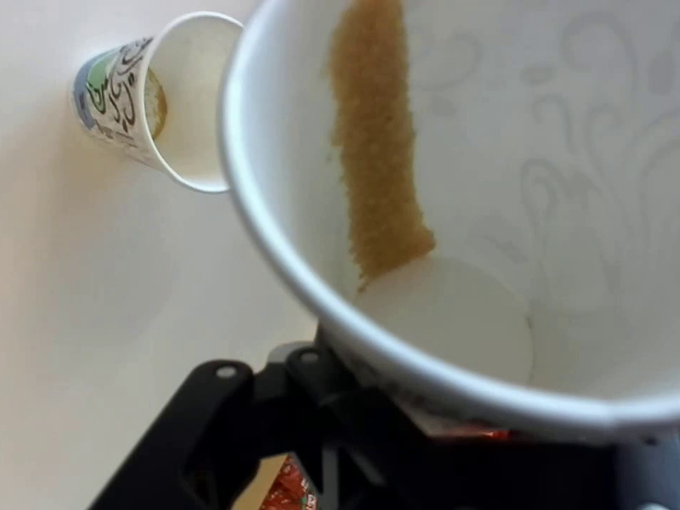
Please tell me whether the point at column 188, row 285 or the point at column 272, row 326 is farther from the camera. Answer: The point at column 272, row 326.
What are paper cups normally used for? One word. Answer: Drinking
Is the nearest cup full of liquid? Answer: No, it has a brown strip inside and its white bottom is visible.
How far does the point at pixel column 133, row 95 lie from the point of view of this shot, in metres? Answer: ~0.252 metres.
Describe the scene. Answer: A paper cup with a brown, crumbly-looking strip inside is held close to the camera by a black gripper. Another paper cup with printed designs and something small inside is near a pale surface in the background. Part of something red and shiny shows at the bottom.
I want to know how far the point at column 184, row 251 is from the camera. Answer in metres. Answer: ~0.406 metres.
